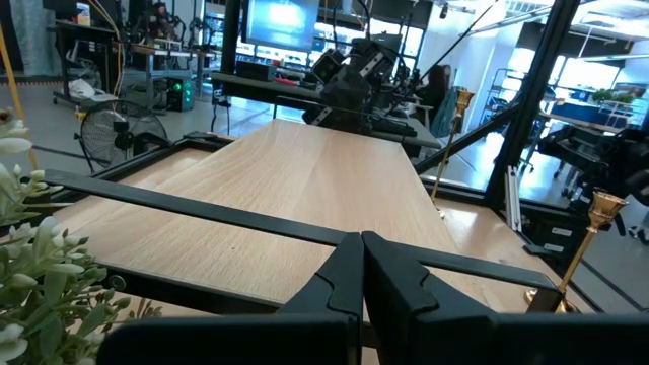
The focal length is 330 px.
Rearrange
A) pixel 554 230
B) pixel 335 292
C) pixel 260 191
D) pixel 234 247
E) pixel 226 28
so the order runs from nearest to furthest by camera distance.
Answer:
pixel 335 292 < pixel 234 247 < pixel 260 191 < pixel 554 230 < pixel 226 28

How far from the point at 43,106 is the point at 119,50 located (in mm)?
1078

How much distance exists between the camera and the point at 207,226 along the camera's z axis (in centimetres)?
17.6

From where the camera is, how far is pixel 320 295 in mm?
65

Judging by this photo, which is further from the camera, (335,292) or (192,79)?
(192,79)

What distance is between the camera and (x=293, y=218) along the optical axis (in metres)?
0.20

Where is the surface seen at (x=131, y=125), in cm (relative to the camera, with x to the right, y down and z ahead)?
(-145.0, -44.8, 241.6)

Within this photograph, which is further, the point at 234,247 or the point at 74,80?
the point at 74,80

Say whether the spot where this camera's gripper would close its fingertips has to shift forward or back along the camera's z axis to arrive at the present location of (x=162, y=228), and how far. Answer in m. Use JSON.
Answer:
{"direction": "forward", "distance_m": 0.056}

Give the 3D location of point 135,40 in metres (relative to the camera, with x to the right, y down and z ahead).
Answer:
(-2.353, -1.789, 3.991)

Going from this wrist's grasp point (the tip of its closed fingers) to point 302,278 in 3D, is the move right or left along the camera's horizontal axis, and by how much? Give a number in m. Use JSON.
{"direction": "left", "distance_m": 0.021}

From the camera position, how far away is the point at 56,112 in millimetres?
3688

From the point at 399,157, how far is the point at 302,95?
0.23 m

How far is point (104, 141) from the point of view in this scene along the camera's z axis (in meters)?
2.38

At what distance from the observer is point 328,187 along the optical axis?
263mm

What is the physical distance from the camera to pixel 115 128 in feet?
7.70

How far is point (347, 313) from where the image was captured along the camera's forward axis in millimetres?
58

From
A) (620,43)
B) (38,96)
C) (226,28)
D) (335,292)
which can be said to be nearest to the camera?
(335,292)

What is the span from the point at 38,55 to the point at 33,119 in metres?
0.96

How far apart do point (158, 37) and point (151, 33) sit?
86 millimetres

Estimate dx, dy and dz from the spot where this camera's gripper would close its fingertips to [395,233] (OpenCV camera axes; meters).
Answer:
(0.033, 0.011, 0.096)

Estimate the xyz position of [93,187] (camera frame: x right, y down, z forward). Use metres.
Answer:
(-0.091, 0.001, 0.126)

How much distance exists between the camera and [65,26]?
143.36 inches

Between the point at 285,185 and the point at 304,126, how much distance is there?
249 mm

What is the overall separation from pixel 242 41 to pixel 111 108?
1862 mm

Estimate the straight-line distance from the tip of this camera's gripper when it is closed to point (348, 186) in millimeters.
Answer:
166

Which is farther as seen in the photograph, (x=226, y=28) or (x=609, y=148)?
(x=226, y=28)
